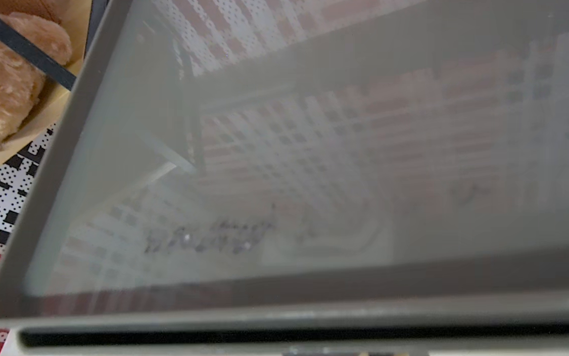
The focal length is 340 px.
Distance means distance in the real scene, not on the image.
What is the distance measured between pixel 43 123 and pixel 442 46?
0.31 metres

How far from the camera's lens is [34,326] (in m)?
0.10

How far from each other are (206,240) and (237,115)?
40 mm

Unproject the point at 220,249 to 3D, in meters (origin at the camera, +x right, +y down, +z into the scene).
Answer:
(-0.015, 0.017, 0.084)

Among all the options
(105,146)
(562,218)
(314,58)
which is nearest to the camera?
(562,218)

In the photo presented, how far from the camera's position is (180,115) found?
12.2cm

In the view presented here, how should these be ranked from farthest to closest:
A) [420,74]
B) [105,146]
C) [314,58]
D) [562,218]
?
1. [105,146]
2. [314,58]
3. [420,74]
4. [562,218]

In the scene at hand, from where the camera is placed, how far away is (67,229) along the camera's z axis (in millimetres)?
117

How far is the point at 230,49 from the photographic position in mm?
128

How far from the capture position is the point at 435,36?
0.297 ft

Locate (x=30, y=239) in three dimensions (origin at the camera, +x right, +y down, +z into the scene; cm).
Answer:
(-8.2, 1.9, 11.8)

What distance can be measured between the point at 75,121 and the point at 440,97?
131 millimetres

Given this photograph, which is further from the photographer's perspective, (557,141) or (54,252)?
(54,252)

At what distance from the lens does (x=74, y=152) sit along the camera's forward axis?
135 millimetres

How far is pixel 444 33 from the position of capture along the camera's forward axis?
90mm

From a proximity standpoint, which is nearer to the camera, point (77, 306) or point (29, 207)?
point (77, 306)

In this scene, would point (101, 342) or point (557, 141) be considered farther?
point (101, 342)

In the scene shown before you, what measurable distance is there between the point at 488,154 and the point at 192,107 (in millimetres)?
92

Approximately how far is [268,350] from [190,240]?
0.109 ft

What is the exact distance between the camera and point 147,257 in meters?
0.10

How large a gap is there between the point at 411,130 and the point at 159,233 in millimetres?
72

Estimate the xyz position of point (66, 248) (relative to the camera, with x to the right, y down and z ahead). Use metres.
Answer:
(-0.068, 0.021, 0.113)

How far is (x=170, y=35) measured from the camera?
0.15 meters
